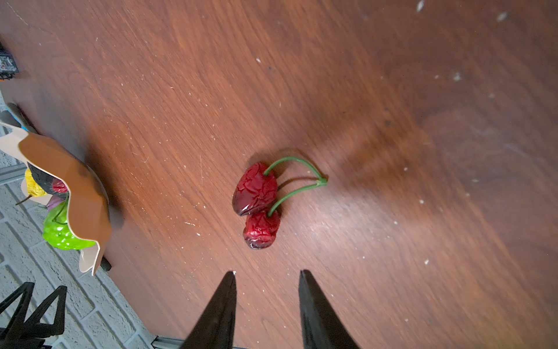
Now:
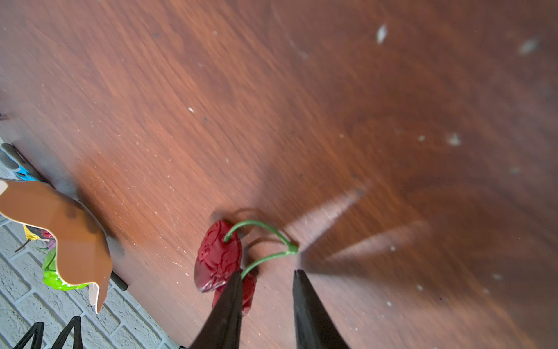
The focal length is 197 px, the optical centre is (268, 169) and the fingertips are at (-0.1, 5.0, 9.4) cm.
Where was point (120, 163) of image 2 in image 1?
[160, 116]
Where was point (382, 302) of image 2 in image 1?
[390, 222]
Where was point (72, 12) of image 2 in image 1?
out of view
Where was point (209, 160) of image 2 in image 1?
[262, 106]
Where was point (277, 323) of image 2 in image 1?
[287, 271]
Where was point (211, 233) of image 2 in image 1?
[250, 170]
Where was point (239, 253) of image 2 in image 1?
[275, 187]
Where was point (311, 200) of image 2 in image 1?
[348, 134]
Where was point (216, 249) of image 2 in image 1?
[257, 179]
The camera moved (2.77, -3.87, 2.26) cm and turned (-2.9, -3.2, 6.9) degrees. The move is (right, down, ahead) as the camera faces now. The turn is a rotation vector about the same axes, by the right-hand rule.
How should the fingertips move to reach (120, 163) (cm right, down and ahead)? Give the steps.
Match in image 1: (160, 116)
Lens distortion: small
Corrected for the turn = (160, 116) rotated by (2.9, 3.2, -6.9) degrees = (167, 119)
Parallax in x = 167 - 120 = 47 px
Pixels from centre = 167 - 268 = -101 px
Depth = (focal length * move right - pixels from centre * move ahead) / parallax = (197 * 2.77 - (-101) * 2.26) / 47 = (545.69 - (-228.26)) / 47 = 773.95 / 47 = 16.5 cm
Right of the camera = (x - centre x) * depth / focal length = (120 - 268) * 16.5 / 197 = -12.4 cm
Down from the camera = (y - centre y) * depth / focal length = (163 - 169) * 16.5 / 197 = -0.5 cm
Offset = (right, down, depth) - fingertips = (-12.4, -0.5, 16.5) - (-0.1, 5.0, 9.4) = (-12.3, -5.5, 7.1) cm
Between the fingers? no
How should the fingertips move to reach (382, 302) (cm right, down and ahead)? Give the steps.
Match in image 1: (390, 222)
Lens distortion: small
Corrected for the turn = (390, 222) rotated by (2.9, 3.2, -6.9) degrees = (409, 197)
Parallax in y = 197 - 302 = -105 px
Pixels from centre = 197 - 169 = 28 px
Depth = (focal length * move down - pixels from centre * move ahead) / parallax = (197 * (-3.87) - 28 * 2.26) / (-105) = (-762.39 - 63.28) / (-105) = -825.67 / (-105) = 7.9 cm
Right of the camera: about 4.6 cm
Down from the camera: about 5.0 cm
Offset = (right, down, depth) - fingertips = (4.6, 5.0, 7.9) - (-0.1, 5.0, 9.4) = (4.7, 0.0, -1.5) cm
Between the fingers? maybe
